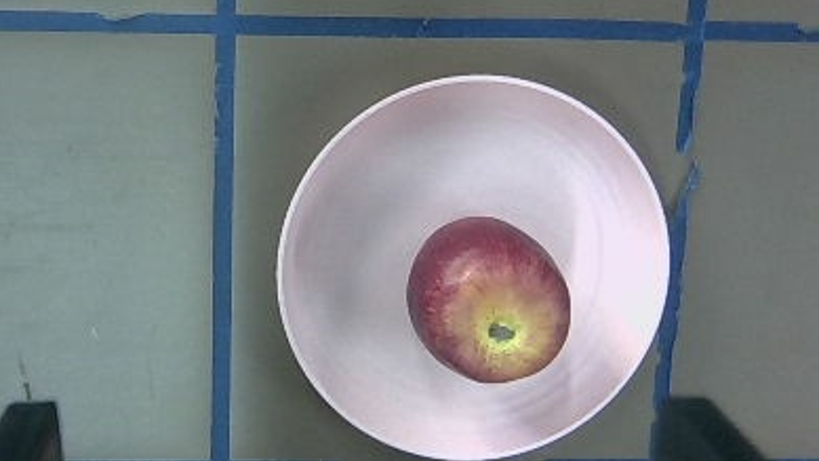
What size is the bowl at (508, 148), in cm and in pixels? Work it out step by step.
Actual size ≈ 19.5 cm
Edges: (278, 268), (668, 268)
Size in pixels = 668 - 278 = 390 px
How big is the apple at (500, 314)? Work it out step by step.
Actual size ≈ 7.9 cm
Edges: (426, 240), (548, 362)
Size in pixels = sqrt((548 - 426)^2 + (362 - 240)^2) = 173 px
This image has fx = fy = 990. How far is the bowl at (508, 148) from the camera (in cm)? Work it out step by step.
Depth = focal length * actual size / size in pixels = 990 * 19.5 / 390 = 49.5 cm
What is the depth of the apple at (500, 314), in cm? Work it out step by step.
Depth = focal length * actual size / size in pixels = 990 * 7.9 / 173 = 45.2 cm
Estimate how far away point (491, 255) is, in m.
0.445
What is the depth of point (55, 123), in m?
0.494
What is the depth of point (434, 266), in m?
0.457
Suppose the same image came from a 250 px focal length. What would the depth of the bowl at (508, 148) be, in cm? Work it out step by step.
Depth = focal length * actual size / size in pixels = 250 * 19.5 / 390 = 12.5 cm
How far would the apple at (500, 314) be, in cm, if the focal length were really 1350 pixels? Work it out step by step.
Depth = focal length * actual size / size in pixels = 1350 * 7.9 / 173 = 61.6 cm
